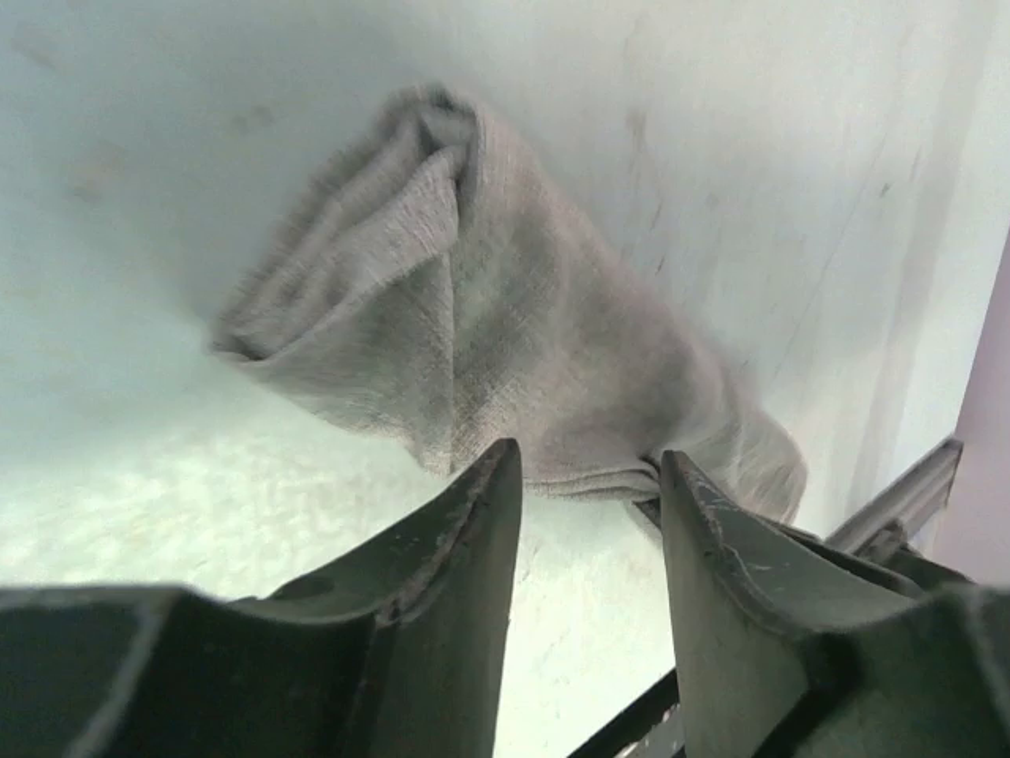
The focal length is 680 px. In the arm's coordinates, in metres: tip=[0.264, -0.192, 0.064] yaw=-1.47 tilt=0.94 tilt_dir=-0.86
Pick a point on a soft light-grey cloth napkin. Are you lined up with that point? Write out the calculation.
Soft light-grey cloth napkin: at (445, 316)
Where the gripper would land, going straight down: (431, 393)
Offset right in the image ≈ 0.005 m
Offset up in the image ≈ 0.021 m
Image right, in the arm's axes = (cos(yaw), sin(yaw)) = (cos(-1.47), sin(-1.47)) = (0.101, -0.995)
Image up, in the arm's axes = (-sin(yaw), cos(yaw)) = (0.995, 0.101)
Move = offset right × image right + offset up × image up = 0.005 × (0.101, -0.995) + 0.021 × (0.995, 0.101) = (0.021, -0.003) m
New position = tip + move = (0.264, -0.192) + (0.021, -0.003) = (0.285, -0.195) m
Distance to move = √(0.021² + (-0.003)²) = 0.021 m
Lined up (within 0.02 m)? 0.021 ≥ 0.02, so no
